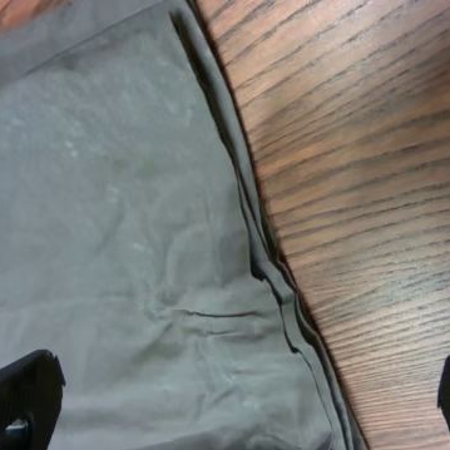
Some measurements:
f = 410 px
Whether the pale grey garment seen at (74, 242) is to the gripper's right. No.
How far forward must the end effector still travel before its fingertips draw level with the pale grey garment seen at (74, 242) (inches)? About 5.5in, forward only.
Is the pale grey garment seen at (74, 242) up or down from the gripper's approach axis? Go down.
